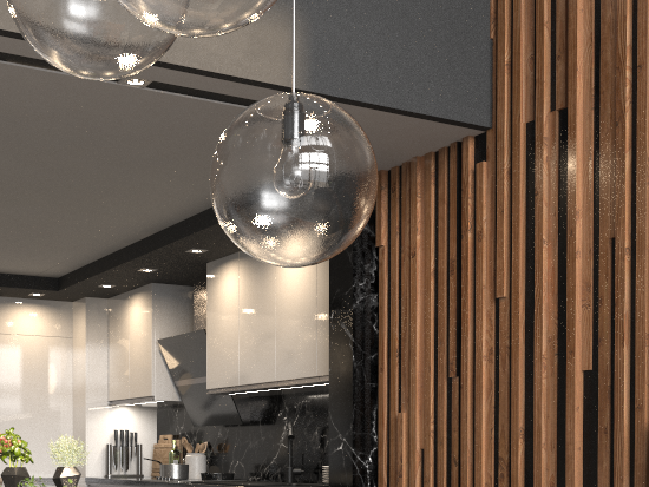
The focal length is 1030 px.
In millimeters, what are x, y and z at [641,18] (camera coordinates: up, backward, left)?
(731, -3816, -1059)

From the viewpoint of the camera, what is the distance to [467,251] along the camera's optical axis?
4.40m

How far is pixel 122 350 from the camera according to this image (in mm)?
7734

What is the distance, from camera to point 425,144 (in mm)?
4604

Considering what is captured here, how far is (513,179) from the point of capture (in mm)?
4228

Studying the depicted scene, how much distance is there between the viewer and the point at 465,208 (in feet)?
14.6

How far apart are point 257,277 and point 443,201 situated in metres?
1.75

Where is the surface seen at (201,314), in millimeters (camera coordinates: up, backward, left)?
(-474, -7064, 838)

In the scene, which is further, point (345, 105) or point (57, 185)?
point (57, 185)

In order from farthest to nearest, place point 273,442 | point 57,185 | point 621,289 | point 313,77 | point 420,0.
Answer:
point 273,442, point 57,185, point 420,0, point 313,77, point 621,289

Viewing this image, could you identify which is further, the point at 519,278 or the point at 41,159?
the point at 41,159

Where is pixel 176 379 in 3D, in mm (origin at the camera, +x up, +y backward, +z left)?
(-937, -7205, 1038)

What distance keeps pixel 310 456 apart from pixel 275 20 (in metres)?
3.04

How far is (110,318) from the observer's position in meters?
7.99

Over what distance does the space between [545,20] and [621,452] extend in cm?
166

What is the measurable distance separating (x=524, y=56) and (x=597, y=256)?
907 mm

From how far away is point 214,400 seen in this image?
6.86 meters

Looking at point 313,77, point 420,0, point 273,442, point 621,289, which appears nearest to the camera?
point 621,289

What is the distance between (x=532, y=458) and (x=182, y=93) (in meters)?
1.90

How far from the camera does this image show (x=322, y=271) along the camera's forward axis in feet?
18.0

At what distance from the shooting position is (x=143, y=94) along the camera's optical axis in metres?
3.94

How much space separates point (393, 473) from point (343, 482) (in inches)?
10.0

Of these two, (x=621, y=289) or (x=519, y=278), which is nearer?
(x=621, y=289)
